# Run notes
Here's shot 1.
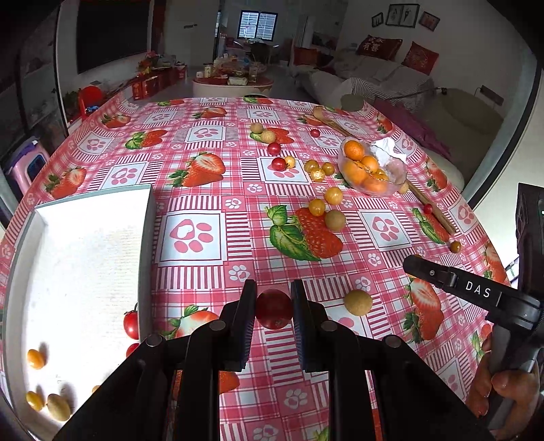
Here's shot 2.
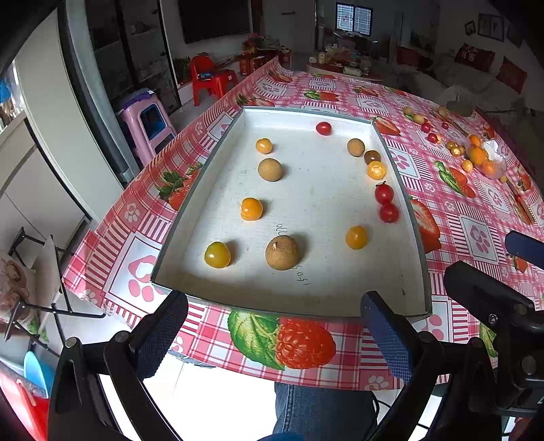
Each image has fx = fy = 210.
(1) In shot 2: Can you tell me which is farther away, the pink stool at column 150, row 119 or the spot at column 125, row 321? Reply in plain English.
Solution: The more distant is the pink stool at column 150, row 119.
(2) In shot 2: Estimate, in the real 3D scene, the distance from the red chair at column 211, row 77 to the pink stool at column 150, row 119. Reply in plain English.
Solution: Around 84.1 centimetres, point to point.
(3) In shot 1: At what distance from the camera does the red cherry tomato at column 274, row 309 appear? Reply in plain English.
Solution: About 10.6 centimetres from the camera.
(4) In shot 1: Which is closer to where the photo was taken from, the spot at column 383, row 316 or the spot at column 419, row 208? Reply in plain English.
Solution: The spot at column 383, row 316 is closest.
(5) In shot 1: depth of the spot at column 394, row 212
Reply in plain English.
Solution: Around 29.6 centimetres.
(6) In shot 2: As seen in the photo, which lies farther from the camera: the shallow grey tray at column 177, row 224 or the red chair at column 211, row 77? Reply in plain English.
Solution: The more distant is the red chair.
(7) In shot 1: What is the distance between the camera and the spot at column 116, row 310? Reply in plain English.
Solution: Roughly 14.1 centimetres from the viewpoint.
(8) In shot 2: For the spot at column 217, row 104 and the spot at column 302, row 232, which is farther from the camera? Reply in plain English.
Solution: The spot at column 217, row 104 lies farther out.
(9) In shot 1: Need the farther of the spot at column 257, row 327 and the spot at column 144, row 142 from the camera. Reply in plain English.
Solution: I'd go with the spot at column 144, row 142.
